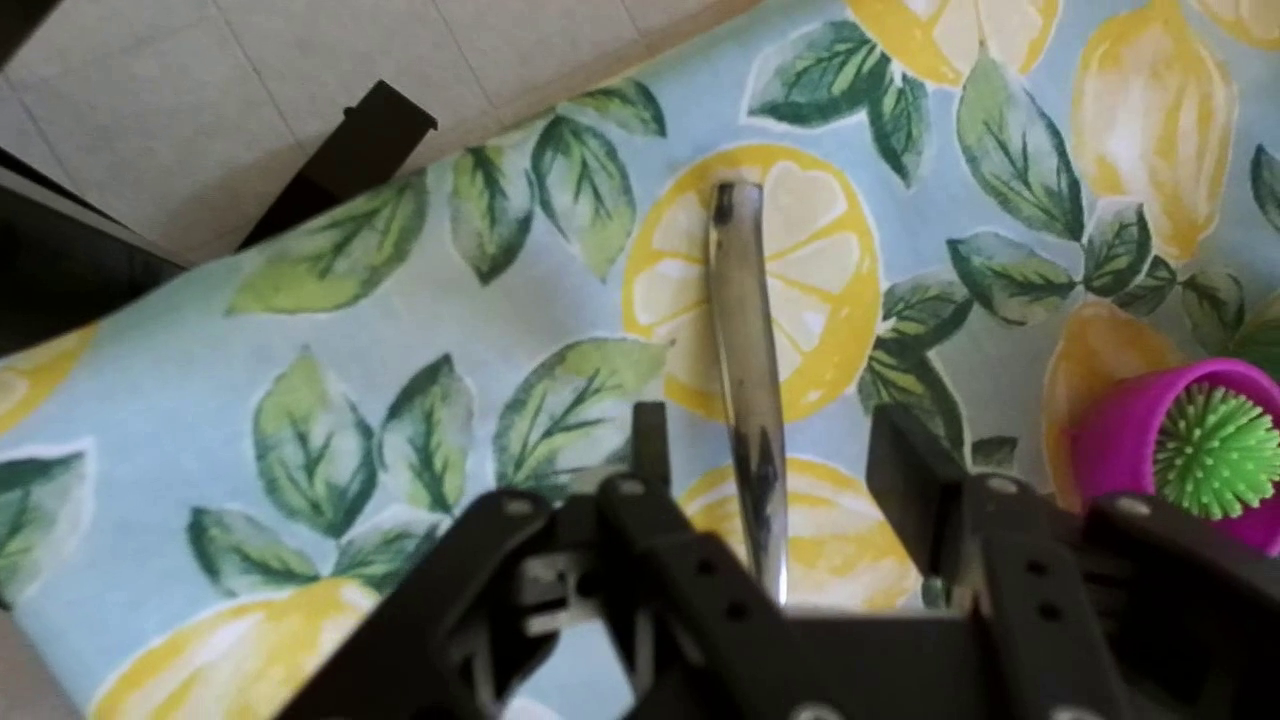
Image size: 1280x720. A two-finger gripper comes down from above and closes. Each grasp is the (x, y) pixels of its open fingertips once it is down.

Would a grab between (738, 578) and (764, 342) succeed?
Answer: No

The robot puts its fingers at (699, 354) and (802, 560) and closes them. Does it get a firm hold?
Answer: No

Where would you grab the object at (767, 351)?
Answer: [[680, 431], [810, 425]]

